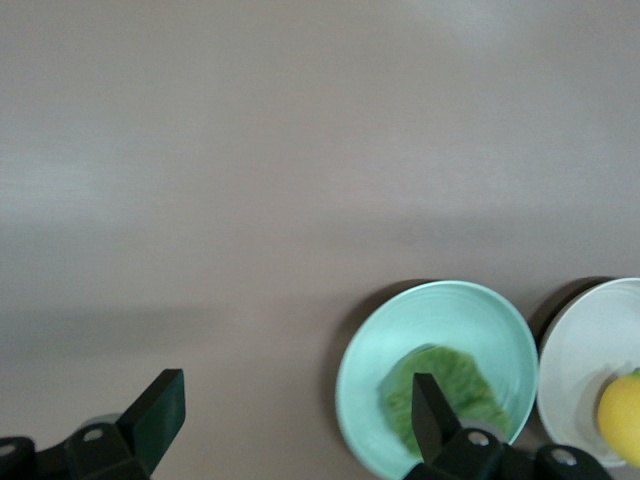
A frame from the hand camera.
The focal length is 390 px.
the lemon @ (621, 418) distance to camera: 36 centimeters
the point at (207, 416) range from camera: 35 centimeters
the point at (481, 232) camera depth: 38 centimeters
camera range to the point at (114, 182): 32 centimeters
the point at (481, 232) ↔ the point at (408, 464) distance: 23 centimeters
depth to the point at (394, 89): 35 centimeters
